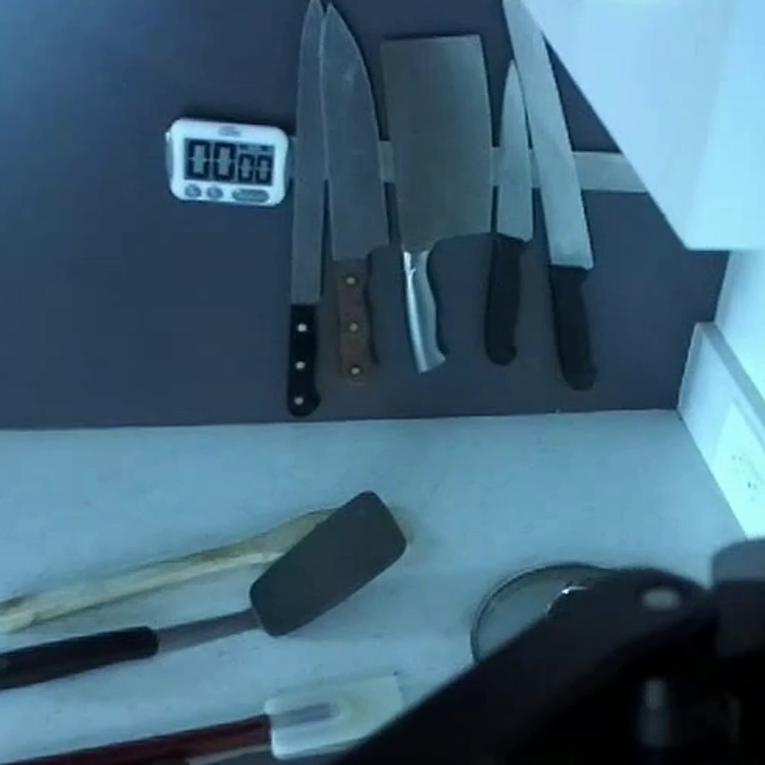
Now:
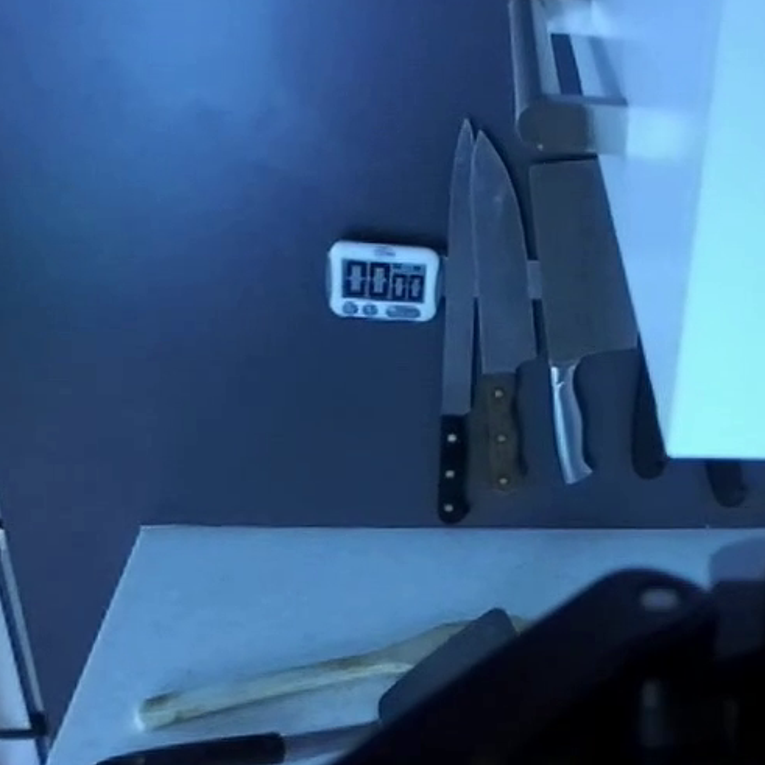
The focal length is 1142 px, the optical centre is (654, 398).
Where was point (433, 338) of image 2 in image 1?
[282, 223]
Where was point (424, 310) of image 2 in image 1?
[273, 193]
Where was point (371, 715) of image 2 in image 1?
[245, 605]
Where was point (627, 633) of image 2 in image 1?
on the gripper
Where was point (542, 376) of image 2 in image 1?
[395, 262]
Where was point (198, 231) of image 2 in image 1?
[17, 108]
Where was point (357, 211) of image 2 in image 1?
[198, 87]
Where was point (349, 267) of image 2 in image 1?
[192, 147]
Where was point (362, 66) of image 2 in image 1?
out of view
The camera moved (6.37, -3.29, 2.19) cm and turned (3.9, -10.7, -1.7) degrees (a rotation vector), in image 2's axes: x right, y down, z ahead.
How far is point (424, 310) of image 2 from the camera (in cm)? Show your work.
Match in image 1: (273, 193)
Lens distortion: small
Corrected for the turn = (273, 193) rotated by (-3.9, 10.7, 1.7) degrees = (506, 272)
Disparity in x = 506 - 424 = 82 px
Pixels from centre = 506 - 654 = -148 px
Depth = (focal length * move right - pixels from centre * move ahead) / disparity = (1142 * 6.37 - (-148) * 2.19) / 82 = (7274.54 - (-324.12)) / 82 = 7598.66 / 82 = 92.7 cm
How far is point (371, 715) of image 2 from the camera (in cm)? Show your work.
Match in image 1: (245, 605)
Lens distortion: small
Corrected for the turn = (245, 605) rotated by (-3.9, 10.7, 1.7) degrees = (462, 666)
Disparity in x = 462 - 371 = 91 px
Pixels from centre = 462 - 654 = -192 px
Depth = (focal length * move right - pixels from centre * move ahead) / disparity = (1142 * 6.37 - (-192) * 2.19) / 91 = (7274.54 - (-420.48)) / 91 = 7695.02 / 91 = 84.6 cm
